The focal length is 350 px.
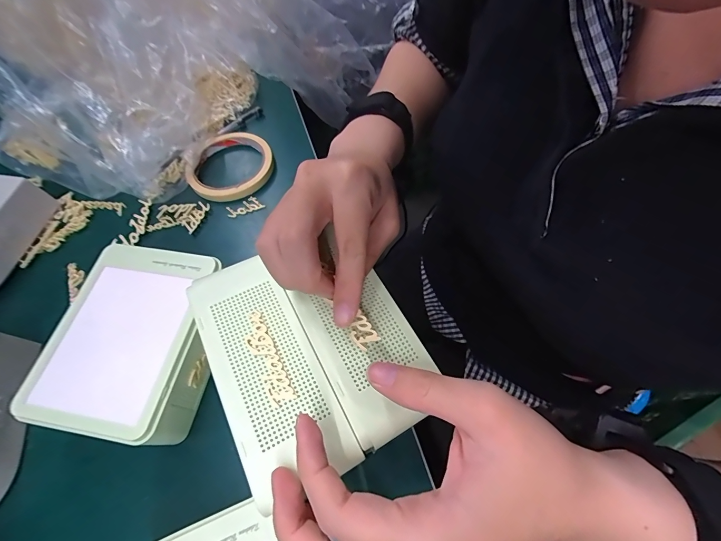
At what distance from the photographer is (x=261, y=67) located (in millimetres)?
429

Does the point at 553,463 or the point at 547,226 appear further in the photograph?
the point at 547,226

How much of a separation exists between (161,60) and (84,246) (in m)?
0.205

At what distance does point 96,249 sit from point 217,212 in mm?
134

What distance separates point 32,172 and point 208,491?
0.410 meters

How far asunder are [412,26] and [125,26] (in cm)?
30.2

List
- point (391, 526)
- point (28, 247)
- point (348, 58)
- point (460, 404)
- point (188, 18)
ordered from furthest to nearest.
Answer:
point (348, 58) > point (188, 18) > point (28, 247) > point (460, 404) > point (391, 526)

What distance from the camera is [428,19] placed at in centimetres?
30.1

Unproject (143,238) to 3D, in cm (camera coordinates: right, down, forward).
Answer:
(-22.2, -3.3, 35.7)

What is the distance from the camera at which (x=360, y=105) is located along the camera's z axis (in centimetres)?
28.0

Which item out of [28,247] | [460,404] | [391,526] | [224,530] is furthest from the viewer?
[28,247]

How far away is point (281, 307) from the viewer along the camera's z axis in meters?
0.205

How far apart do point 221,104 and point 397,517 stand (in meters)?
0.463

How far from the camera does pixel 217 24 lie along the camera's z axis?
43.3cm

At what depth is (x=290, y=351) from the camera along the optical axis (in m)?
0.193

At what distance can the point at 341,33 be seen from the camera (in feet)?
1.666

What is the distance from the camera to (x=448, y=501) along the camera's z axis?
5.17 inches

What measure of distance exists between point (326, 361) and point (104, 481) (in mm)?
217

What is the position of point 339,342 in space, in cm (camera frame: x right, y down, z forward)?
(-1.2, 4.0, 19.3)

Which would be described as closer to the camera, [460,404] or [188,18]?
[460,404]

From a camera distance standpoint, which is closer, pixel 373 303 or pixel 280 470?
pixel 280 470

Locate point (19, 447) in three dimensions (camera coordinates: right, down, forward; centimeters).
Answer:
(-26.0, 13.5, 26.5)

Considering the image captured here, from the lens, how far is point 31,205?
350 millimetres
